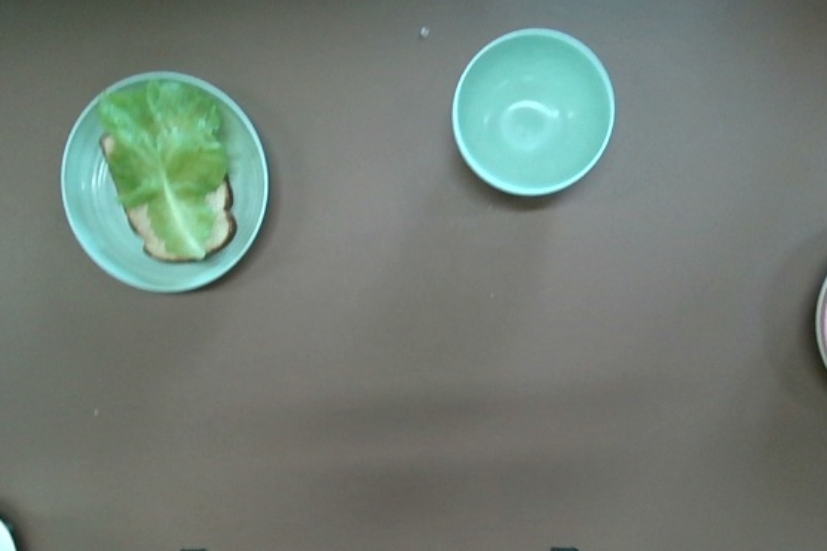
How about the lettuce leaf near (167, 159), does it exceed 7 centimeters across? True or false?
True

Quick check: how far is the lettuce leaf near (167, 159) from the green bowl near (533, 103) (centimeters)?
33.5 centimeters

Tell me the actual length of the lettuce leaf near (167, 159). Measure in centimeters.
16.6 centimeters

depth of the green bowl near (533, 103)
Measure in centimeters.
51.3 centimeters

